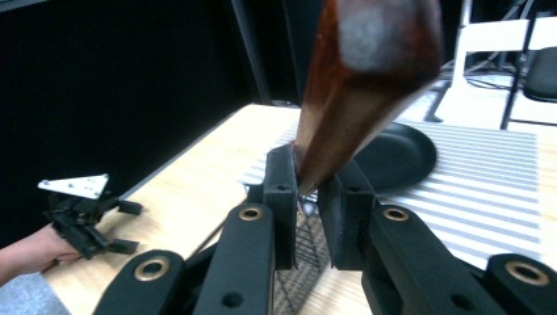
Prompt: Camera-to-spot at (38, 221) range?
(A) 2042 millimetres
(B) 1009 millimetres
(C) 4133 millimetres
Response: B

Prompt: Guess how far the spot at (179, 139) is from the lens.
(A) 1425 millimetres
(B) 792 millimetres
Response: A

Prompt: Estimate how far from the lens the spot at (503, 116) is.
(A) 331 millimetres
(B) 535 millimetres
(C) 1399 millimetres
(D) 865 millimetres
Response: C

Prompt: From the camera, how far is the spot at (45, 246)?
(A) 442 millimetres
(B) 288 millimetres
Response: A

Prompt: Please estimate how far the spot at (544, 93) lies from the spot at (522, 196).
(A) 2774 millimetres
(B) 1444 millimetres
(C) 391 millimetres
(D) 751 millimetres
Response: B

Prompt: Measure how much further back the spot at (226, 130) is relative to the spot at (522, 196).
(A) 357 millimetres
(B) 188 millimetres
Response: A

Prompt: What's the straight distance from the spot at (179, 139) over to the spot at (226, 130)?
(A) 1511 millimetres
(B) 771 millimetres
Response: B

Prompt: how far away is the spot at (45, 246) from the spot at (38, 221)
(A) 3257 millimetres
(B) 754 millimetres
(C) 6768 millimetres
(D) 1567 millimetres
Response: B

